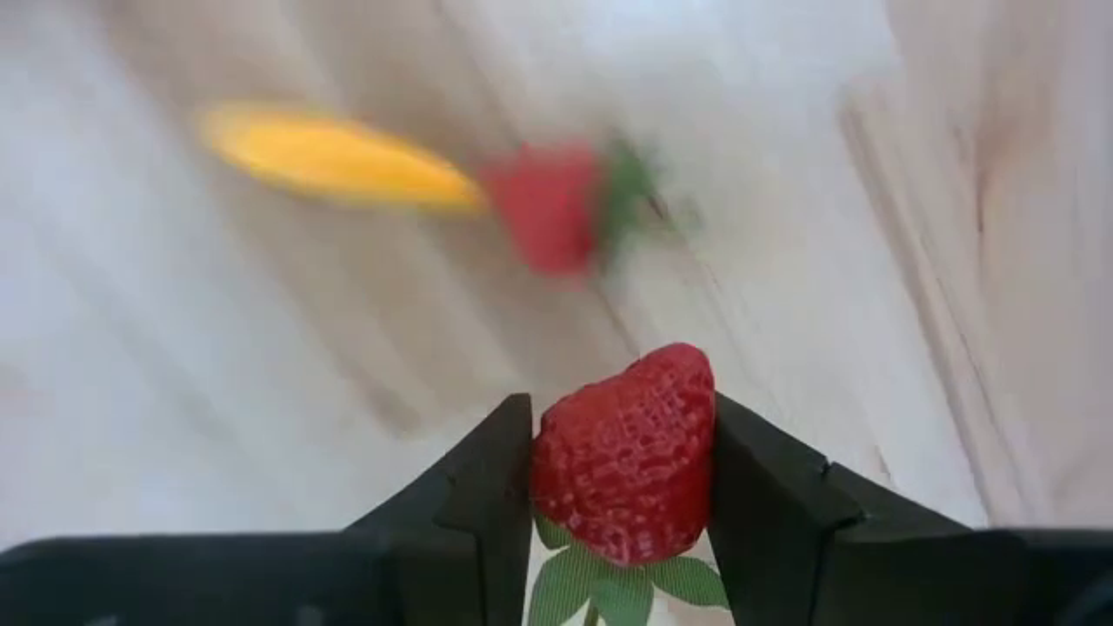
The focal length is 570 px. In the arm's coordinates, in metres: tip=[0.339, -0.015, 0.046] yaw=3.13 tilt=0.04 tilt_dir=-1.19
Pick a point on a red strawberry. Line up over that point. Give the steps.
Red strawberry: pixel (619, 479)
Spot straight below the gripper: (611, 412)
Error right in the picture ≈ 0.000 m
Error up in the picture ≈ 0.003 m
Picture right, in the arm's axes = (cos(yaw), sin(yaw)) = (cos(3.13), sin(3.13)) = (-1.000, 0.012)
Picture up, in the arm's axes = (-sin(yaw), cos(yaw)) = (-0.012, -1.000)
Move = error right · picture right + error up · picture up = 0.000 · (-1.000, 0.012) + 0.003 · (-0.012, -1.000) = (0.000, -0.003) m
New position = tip + move = (0.339, -0.015) + (0.000, -0.003) = (0.339, -0.018) m
Length of the move = √(0.000² + (-0.003)²) = 0.003 m
Lined up before moving (within 0.02 m)? 0.003 < 0.02, so yes
